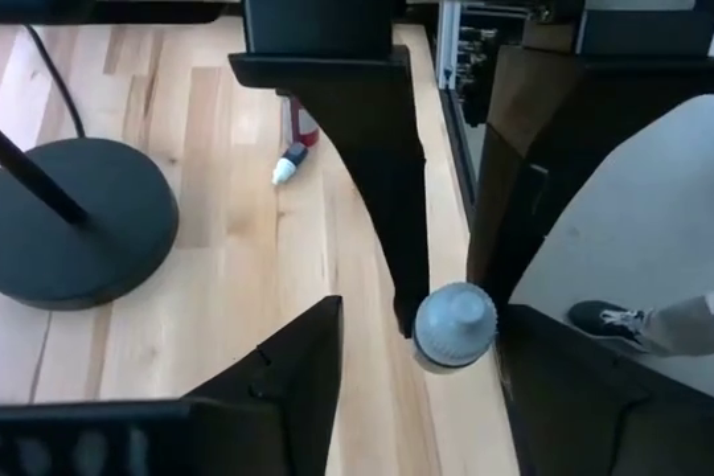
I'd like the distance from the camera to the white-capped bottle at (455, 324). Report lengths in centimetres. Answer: 8.5 cm
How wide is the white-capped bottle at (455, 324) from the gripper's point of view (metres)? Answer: 0.017 m
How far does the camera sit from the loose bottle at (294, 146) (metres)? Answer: 0.419 m
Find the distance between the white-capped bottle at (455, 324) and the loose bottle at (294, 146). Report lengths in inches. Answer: 14.4 in
